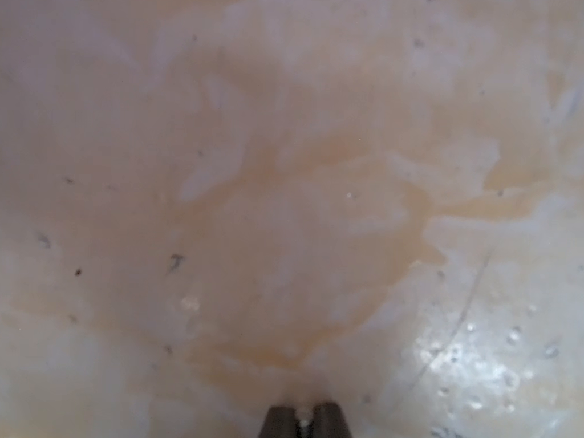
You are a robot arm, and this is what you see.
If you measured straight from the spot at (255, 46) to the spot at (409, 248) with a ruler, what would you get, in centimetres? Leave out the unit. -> 5.3
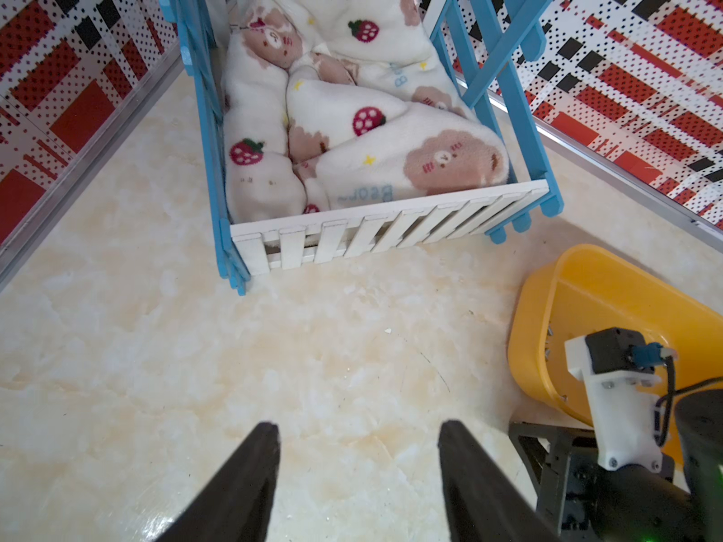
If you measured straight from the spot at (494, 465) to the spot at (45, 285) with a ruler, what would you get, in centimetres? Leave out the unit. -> 36.2
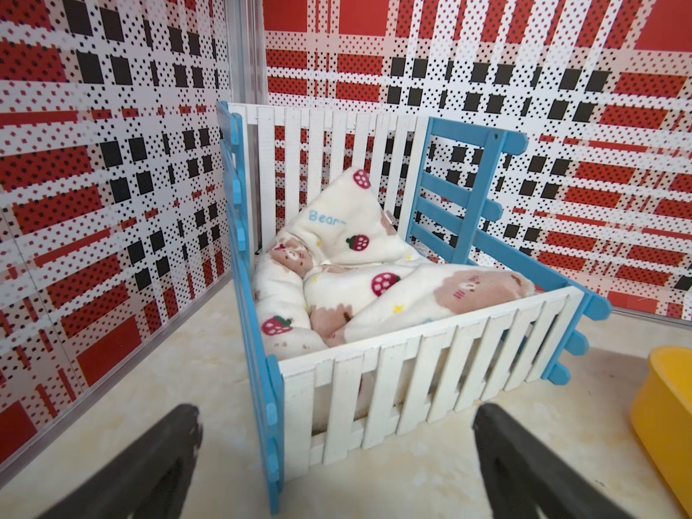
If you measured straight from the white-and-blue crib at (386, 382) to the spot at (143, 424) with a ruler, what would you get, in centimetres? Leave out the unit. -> 19.7
